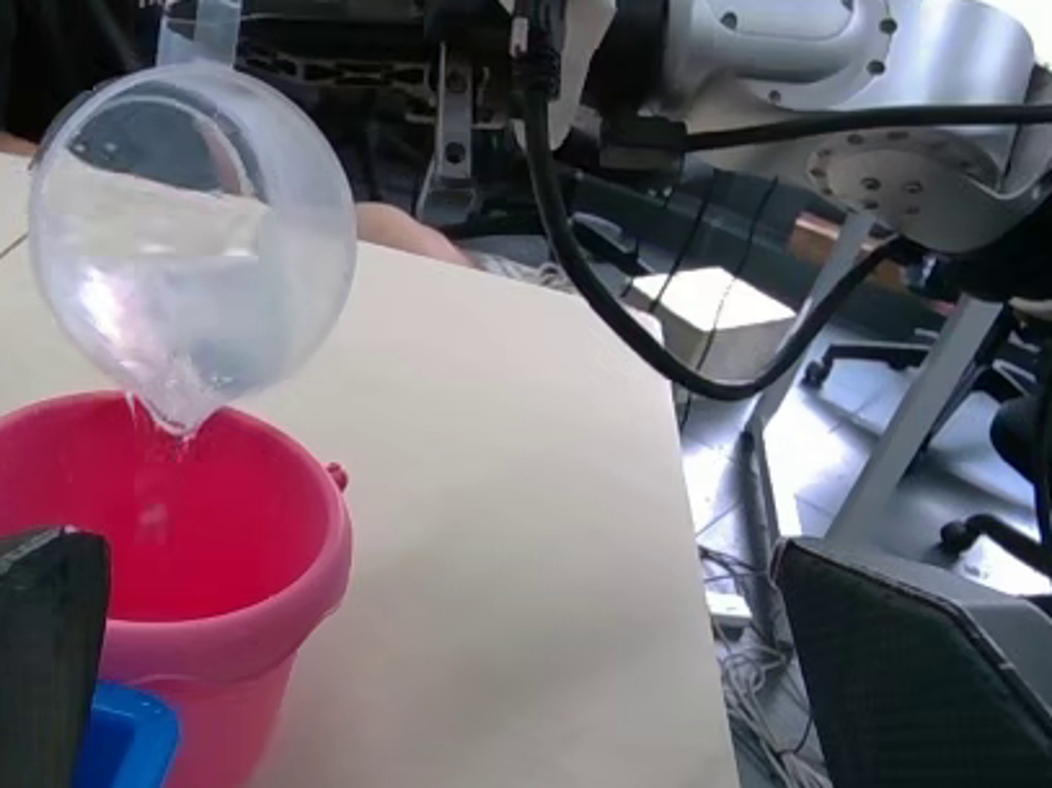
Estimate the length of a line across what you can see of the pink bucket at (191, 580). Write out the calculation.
True span ~ 10.4 cm
Opposite edges: (41, 405), (285, 689)
Span in pixels = sqrt((285 - 41)**2 + (689 - 405)**2) = 374 px
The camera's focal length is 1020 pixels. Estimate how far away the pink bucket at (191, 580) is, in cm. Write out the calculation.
Depth = focal length * true span / span in pixels = 1020 * 10.4 / 374 = 28.4 cm
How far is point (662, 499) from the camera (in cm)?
49.7
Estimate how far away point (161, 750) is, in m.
0.210
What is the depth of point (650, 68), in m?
0.289
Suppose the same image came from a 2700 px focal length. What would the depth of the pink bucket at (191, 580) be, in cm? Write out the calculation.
Depth = focal length * true span / span in pixels = 2700 * 10.4 / 374 = 75.1 cm
